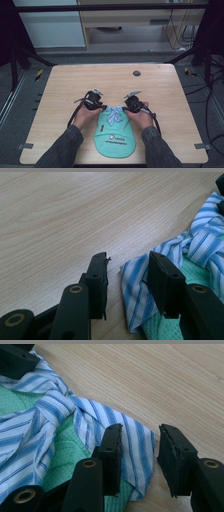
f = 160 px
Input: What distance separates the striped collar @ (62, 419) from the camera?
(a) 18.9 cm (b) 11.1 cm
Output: b
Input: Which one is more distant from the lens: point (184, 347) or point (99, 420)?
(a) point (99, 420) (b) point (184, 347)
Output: b
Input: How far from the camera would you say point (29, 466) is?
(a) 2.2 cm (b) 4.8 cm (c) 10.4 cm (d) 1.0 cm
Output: c
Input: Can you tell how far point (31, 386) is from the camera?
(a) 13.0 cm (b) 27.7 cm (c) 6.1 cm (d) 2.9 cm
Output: a
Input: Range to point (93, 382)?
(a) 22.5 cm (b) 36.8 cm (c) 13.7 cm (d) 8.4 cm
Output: c
